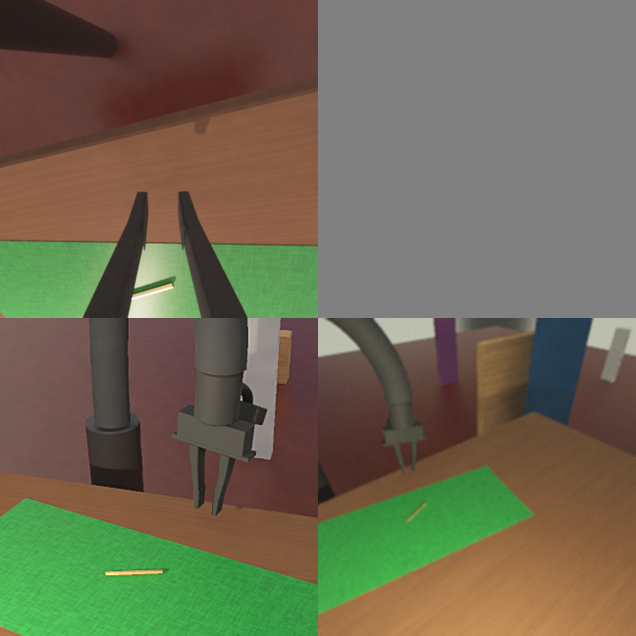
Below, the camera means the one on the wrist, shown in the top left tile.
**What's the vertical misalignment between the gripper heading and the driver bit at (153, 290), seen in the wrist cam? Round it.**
13 cm down

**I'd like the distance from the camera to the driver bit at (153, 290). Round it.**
19 cm

